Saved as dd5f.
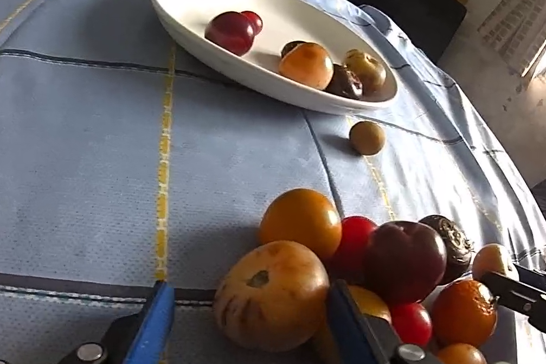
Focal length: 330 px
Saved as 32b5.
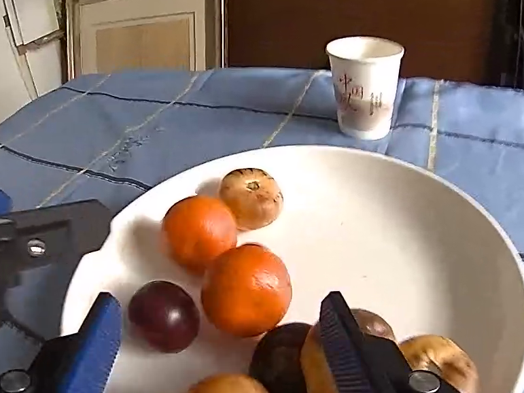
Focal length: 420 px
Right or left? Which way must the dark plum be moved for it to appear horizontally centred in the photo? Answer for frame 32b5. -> right
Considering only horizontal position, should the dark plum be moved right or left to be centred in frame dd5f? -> left
